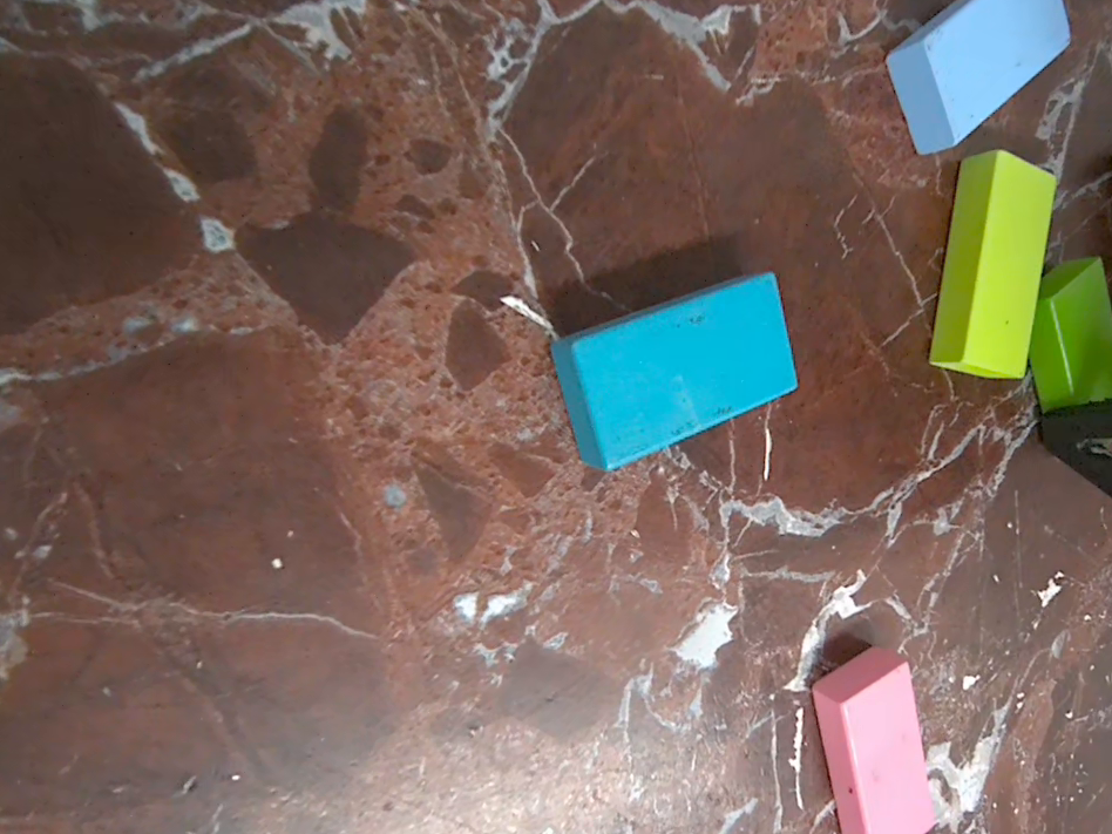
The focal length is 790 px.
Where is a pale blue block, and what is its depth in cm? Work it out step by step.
Position in the image: (985, 46)
Edges: (949, 6), (1016, 91)
Apparent size = √((1016 − 949)² + (91 − 6)²) = 108 px
Physical size ≈ 3.2 cm
Depth = focal length × physical size / apparent size = 790 × 3.2 / 108 = 23.4 cm
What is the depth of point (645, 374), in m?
0.19
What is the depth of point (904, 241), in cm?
24.3
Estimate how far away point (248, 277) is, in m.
0.16
